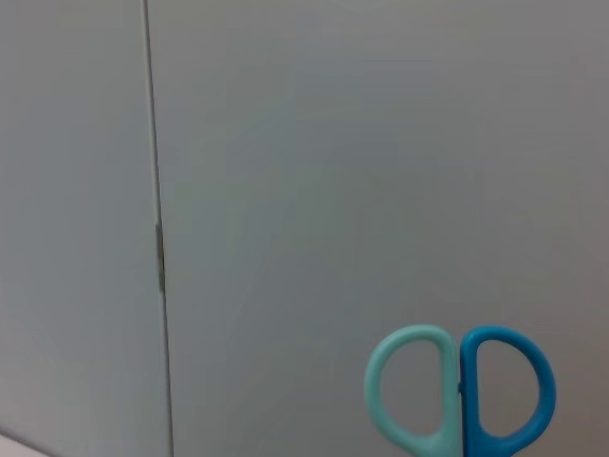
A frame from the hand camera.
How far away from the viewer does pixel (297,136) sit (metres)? 0.36 m
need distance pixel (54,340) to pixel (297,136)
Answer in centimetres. 30 cm
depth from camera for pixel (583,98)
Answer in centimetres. 27 cm
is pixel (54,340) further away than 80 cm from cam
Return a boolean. false
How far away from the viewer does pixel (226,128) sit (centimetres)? 39 cm
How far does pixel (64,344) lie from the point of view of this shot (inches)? 21 in
